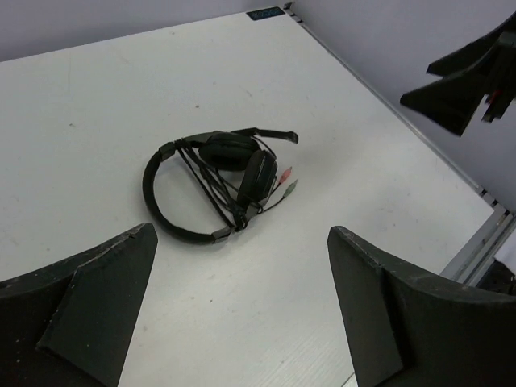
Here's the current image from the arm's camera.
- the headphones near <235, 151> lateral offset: left 0.020 m
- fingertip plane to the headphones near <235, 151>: 0.261 m
